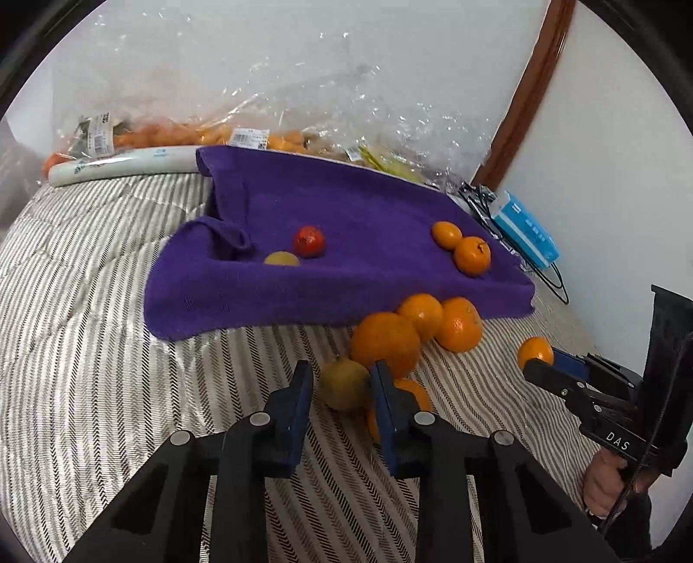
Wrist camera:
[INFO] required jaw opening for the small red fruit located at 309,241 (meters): 0.024
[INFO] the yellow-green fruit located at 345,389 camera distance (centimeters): 11.8
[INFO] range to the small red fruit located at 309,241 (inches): 7.5
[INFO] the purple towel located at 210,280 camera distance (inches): 4.7
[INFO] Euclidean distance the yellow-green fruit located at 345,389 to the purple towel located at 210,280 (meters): 0.084
